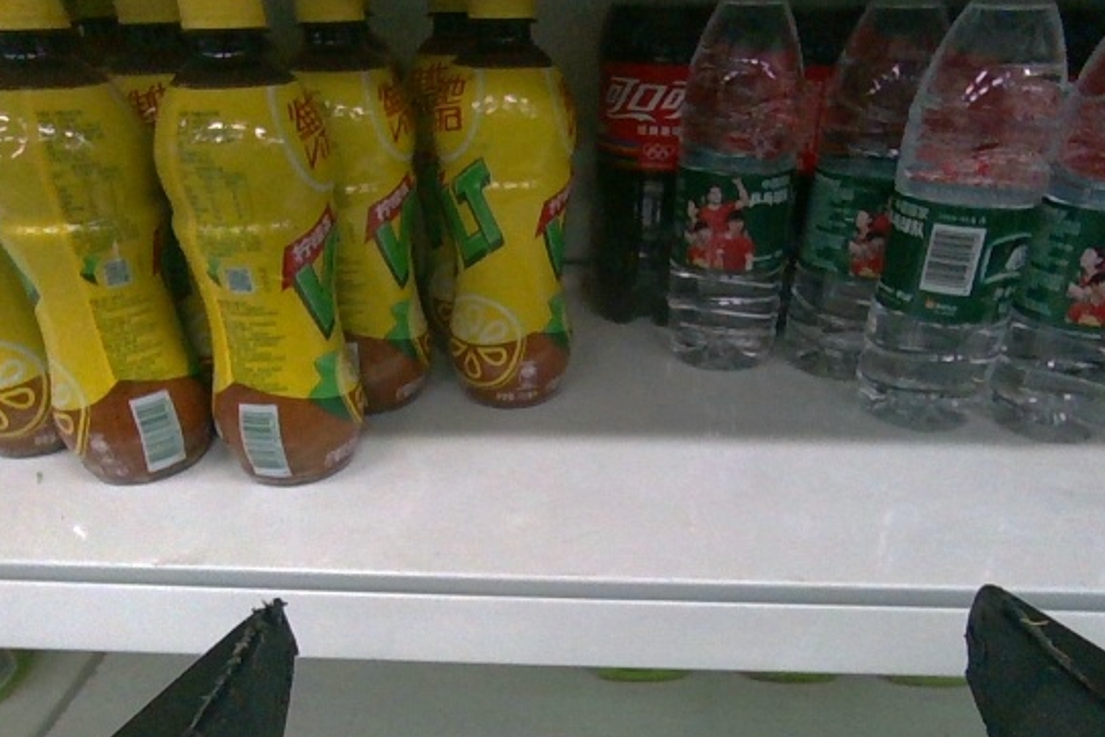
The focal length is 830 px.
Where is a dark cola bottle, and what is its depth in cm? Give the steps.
Position in the image: (648, 39)
Opposite edges: (612, 318), (659, 5)
Size in pixels = √((659 - 612)² + (318 - 5)²) = 317 px
Physical size ≈ 18.5 cm
Distance from the camera = focal length × physical size / size in pixels = 830 × 18.5 / 317 = 48.4 cm
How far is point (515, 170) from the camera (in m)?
0.37
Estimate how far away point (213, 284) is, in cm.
32.8
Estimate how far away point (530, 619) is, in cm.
31.9
